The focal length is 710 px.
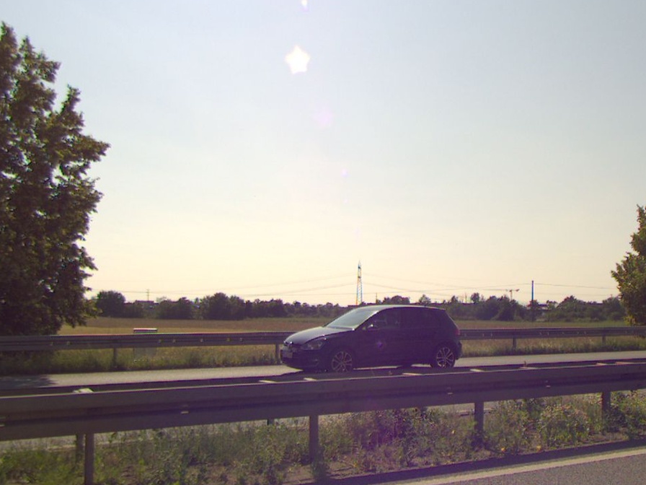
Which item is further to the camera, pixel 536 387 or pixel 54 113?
pixel 54 113

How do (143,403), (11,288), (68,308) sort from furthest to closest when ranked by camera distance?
(68,308) → (11,288) → (143,403)

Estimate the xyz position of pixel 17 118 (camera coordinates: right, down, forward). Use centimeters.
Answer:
(-764, -297, 1866)

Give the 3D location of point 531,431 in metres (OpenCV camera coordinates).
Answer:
(2.31, 1.99, 7.59)

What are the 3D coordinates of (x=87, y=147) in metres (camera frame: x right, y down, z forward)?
(-6.18, -2.37, 19.40)

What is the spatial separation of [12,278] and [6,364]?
2.56 metres

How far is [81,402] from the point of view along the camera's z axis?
545 cm

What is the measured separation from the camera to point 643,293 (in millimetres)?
31552

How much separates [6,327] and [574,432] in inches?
546

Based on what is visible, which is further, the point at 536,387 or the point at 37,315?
the point at 37,315

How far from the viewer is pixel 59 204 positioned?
1755cm

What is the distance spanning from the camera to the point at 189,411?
5.75 m

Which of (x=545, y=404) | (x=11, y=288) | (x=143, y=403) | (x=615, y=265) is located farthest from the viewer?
(x=615, y=265)

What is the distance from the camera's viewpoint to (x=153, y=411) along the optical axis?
18.5 ft

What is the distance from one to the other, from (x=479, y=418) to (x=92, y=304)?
50.5 ft

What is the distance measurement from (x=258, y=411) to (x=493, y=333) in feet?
38.7

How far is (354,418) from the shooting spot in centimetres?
761

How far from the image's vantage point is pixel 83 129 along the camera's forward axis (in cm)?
1940

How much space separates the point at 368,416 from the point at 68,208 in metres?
13.1

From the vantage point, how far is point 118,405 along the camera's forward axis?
5545mm

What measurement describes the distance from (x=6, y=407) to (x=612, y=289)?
31.3 m

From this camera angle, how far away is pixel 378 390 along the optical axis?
658 centimetres

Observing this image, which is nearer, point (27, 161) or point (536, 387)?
point (536, 387)
